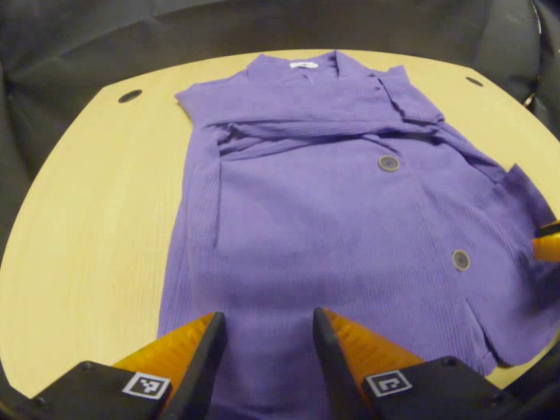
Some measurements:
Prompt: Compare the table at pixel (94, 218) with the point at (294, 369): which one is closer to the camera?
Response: point at (294, 369)

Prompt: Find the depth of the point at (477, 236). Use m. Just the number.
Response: 0.195

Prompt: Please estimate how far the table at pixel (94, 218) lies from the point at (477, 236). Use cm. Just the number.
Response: 42.0

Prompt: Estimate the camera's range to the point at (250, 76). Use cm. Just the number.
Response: 40.5

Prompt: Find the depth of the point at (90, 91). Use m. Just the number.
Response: 0.528

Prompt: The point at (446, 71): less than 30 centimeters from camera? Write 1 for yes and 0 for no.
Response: 0

